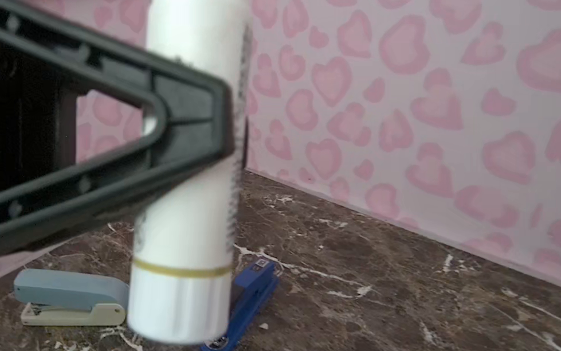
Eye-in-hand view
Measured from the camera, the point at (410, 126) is 64.3 cm away.
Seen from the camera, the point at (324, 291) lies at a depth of 52.8 cm.
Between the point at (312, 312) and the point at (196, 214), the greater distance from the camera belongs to the point at (312, 312).
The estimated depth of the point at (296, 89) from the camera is 74.1 cm.
